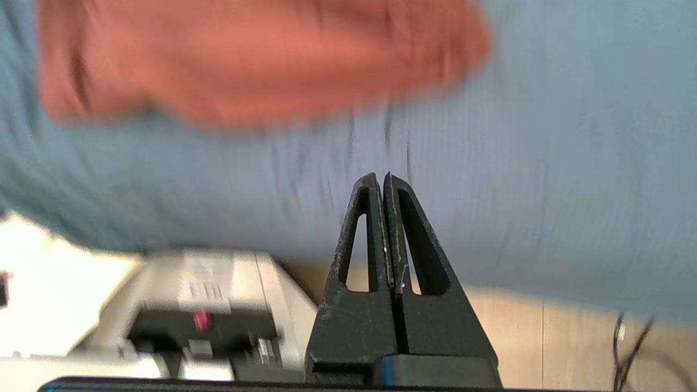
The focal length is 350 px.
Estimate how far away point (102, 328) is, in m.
0.687
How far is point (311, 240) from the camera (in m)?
0.410
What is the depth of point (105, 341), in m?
0.678
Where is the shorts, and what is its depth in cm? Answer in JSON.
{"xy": [256, 60], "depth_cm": 32.7}
